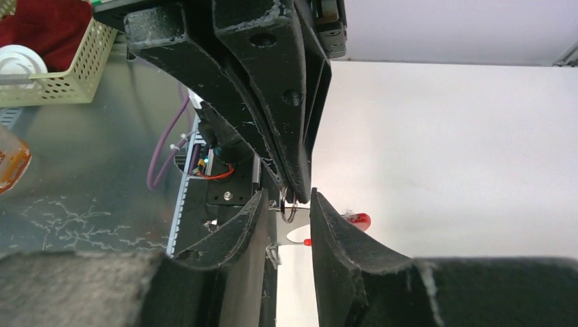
Operator: As seen in the photo, which lies farther from the camera: the point at column 431, row 71 or the point at column 502, row 189? Reply in plain English.
Robot: Looks like the point at column 431, row 71.
Operator: Please report the distance between the lens and the point at column 497, row 103. Reply in plain English.
Robot: The point at column 497, row 103 sits about 59.6 centimetres away.
Operator: What's the distance to the point at column 552, row 189 from the camera position? Reply in plain English.
Robot: 50.0 centimetres.
